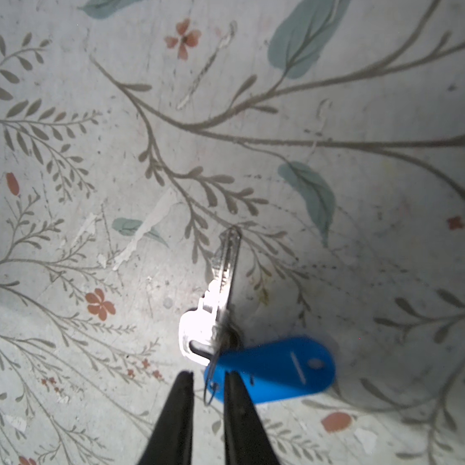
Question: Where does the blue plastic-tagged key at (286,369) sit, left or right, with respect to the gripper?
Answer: Right.

